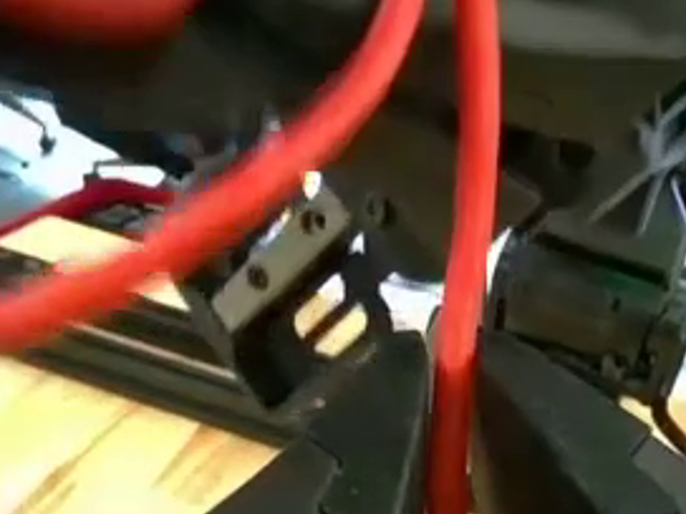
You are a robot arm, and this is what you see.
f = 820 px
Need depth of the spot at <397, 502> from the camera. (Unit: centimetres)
around 6.3 centimetres
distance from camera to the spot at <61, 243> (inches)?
around 23.7 inches
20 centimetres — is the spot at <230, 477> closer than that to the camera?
no
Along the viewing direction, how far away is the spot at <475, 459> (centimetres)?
around 9.4 centimetres
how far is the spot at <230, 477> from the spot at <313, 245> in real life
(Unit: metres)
around 0.264 metres
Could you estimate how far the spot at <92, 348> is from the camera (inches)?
around 18.3 inches
